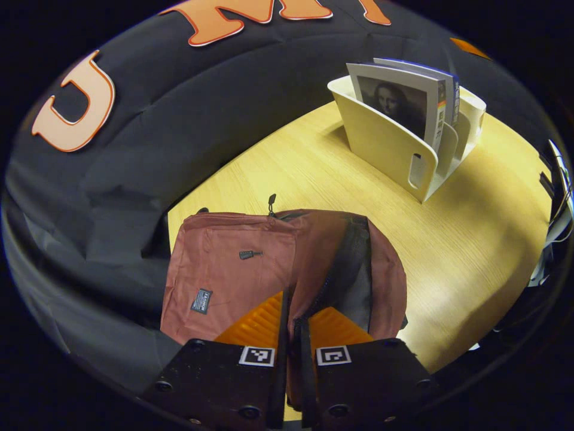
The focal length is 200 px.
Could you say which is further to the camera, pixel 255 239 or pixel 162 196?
pixel 162 196

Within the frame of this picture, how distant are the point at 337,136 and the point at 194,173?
1.344 ft

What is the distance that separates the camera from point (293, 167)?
17.18 inches

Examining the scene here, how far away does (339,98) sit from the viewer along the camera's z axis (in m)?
0.267

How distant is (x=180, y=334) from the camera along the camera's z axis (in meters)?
0.204

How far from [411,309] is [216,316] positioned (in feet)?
0.973

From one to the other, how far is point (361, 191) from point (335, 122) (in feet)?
0.913

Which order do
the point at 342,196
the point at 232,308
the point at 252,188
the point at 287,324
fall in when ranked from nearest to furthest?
the point at 287,324
the point at 232,308
the point at 342,196
the point at 252,188

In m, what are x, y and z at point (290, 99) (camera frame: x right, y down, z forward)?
(0.010, -0.369, 0.442)

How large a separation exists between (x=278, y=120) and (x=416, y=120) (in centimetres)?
40.6

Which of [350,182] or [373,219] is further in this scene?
[350,182]

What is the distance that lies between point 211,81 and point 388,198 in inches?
18.09

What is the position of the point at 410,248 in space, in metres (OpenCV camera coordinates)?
(0.200, 0.060, 0.259)

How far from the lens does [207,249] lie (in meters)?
0.293

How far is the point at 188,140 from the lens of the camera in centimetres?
40.0

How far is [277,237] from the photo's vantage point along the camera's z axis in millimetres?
271

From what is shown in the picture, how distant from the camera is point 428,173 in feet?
0.703

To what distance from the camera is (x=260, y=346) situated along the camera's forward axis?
72 millimetres

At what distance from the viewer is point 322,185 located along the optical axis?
1.253ft

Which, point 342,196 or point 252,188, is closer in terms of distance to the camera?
point 342,196

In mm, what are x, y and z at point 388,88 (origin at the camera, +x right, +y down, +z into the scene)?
(141, -202, 180)

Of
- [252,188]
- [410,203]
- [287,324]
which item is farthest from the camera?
[252,188]

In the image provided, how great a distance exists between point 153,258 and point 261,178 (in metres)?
0.422
